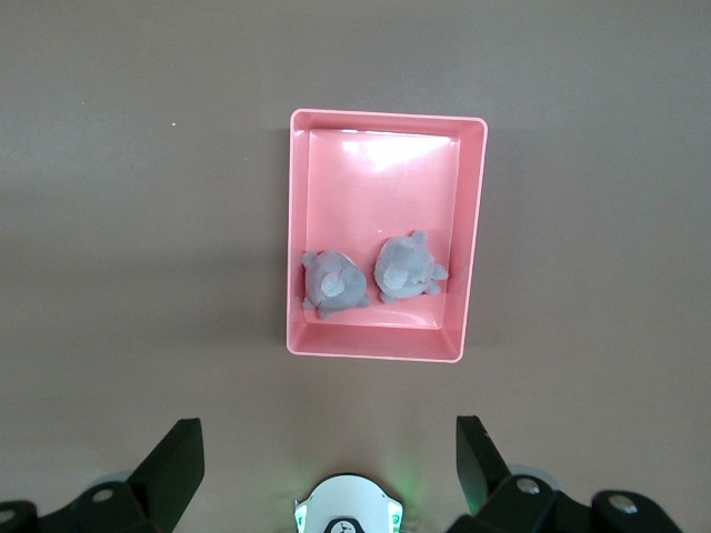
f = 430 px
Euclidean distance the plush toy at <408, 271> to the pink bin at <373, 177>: 152mm
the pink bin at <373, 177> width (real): 245mm
